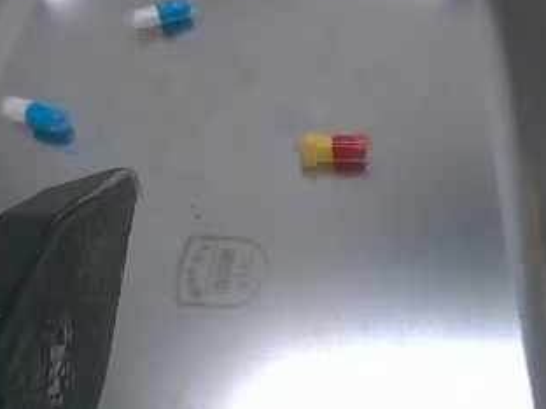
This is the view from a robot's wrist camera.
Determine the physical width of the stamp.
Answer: 0.021 metres.
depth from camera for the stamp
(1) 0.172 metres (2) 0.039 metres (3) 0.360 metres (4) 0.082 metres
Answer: (1) 0.172 metres
